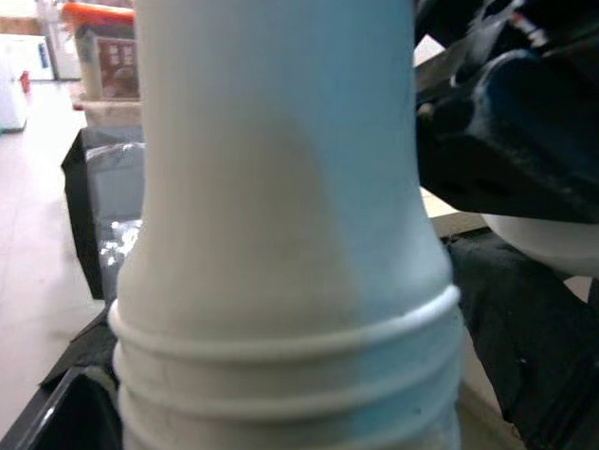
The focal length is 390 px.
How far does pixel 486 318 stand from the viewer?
0.075 metres

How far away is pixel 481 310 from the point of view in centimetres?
7.6

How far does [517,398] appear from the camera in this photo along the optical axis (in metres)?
0.066

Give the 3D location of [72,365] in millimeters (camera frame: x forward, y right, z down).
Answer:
(63, -37, 23)

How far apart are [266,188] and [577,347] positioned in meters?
0.051

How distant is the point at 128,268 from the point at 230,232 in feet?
0.071

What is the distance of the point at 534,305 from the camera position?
2.55 inches

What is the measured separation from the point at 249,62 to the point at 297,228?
0.087 ft

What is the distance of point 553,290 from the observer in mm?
65

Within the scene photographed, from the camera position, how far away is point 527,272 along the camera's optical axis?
6.9 cm

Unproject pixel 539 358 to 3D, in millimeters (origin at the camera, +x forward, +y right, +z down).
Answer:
(62, 39, 22)

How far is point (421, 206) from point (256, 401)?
39mm

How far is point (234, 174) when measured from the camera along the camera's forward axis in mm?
57

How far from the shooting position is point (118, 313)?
0.064m

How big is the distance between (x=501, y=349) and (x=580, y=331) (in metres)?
0.016

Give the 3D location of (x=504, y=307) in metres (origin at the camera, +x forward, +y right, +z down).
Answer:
(0.070, 0.038, 0.015)

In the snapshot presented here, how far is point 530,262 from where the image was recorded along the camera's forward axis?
7.2cm
